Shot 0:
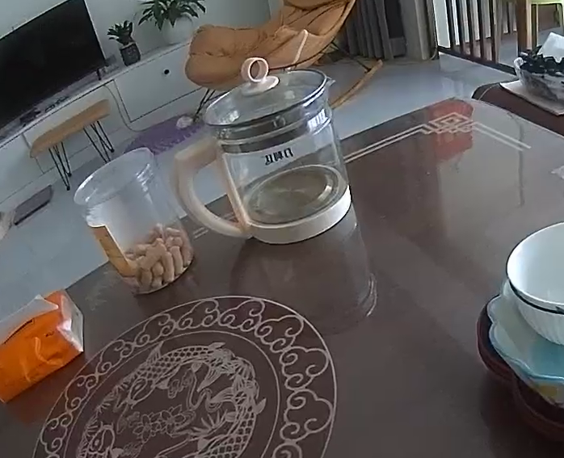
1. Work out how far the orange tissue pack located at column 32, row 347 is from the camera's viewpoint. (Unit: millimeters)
roughly 571 millimetres
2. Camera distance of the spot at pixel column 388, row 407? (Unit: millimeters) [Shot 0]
roughly 396 millimetres
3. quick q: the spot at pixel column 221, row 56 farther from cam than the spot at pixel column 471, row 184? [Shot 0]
yes
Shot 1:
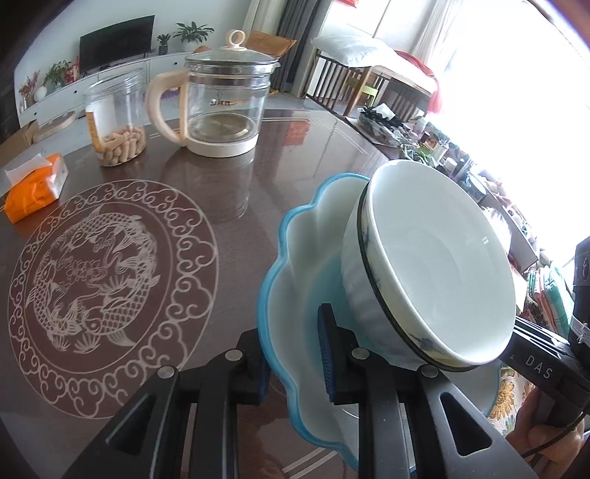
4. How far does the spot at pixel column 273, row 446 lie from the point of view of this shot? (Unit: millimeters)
roughly 155 millimetres
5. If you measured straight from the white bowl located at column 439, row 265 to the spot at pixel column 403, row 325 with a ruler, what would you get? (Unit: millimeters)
roughly 72 millimetres
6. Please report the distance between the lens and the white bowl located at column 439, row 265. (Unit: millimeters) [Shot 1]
roughly 121 millimetres
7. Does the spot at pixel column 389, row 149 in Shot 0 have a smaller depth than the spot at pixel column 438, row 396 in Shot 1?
no
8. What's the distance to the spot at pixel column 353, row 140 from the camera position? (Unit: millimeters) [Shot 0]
roughly 814 millimetres
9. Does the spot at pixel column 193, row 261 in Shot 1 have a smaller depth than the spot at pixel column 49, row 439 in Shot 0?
yes
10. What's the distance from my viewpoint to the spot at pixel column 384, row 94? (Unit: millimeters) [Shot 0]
roughly 2267 millimetres
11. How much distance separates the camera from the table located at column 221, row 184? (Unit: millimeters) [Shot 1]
roughly 320 millimetres
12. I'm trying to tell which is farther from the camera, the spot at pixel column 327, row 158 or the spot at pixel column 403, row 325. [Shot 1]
the spot at pixel column 327, row 158
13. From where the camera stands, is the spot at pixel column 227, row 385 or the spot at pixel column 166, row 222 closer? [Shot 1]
the spot at pixel column 227, row 385
